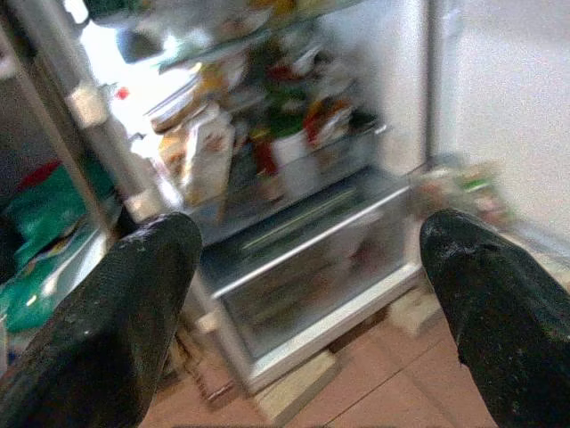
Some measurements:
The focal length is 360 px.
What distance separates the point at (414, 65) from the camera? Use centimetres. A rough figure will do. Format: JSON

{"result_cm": 68}

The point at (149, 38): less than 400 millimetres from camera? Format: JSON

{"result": false}

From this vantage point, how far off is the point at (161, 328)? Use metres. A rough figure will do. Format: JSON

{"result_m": 0.08}

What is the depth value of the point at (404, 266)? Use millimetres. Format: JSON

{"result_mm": 986}

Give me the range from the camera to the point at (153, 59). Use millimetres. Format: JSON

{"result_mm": 612}

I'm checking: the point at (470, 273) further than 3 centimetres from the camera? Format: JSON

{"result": true}

